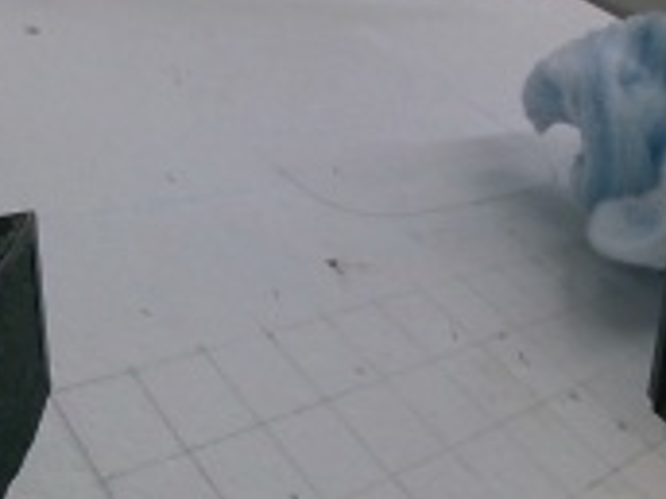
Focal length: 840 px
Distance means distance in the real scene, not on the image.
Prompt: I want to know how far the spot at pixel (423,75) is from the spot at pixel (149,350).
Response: approximately 0.268 m

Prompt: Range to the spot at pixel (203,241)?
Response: approximately 0.233 m

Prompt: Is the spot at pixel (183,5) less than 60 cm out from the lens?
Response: yes

